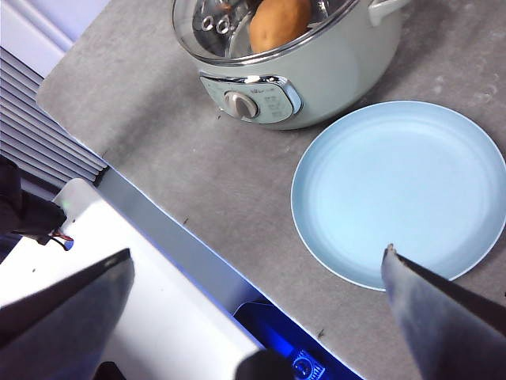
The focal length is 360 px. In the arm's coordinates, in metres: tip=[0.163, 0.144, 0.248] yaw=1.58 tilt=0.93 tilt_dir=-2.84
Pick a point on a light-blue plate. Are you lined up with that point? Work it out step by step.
Light-blue plate: at (408, 174)
Spot straight below the gripper: (350, 336)
Offset right in the picture ≈ 0.078 m
Offset up in the picture ≈ 0.150 m
Picture right, in the arm's axes = (cos(yaw), sin(yaw)) = (cos(1.58), sin(1.58)) = (-0.009, 1.000)
Picture up, in the arm's axes = (-sin(yaw), cos(yaw)) = (-1.000, -0.009)
Move = offset right × picture right + offset up × picture up = 0.078 × (-0.009, 1.000) + 0.150 × (-1.000, -0.009) = (-0.151, 0.077) m
Target = tip + move = (0.163, 0.144) + (-0.151, 0.077) = (0.012, 0.221) m
Distance to move = √((-0.151)² + 0.077²) = 0.169 m
Lined up (within 0.02 m)? 0.169 ≥ 0.02, so no
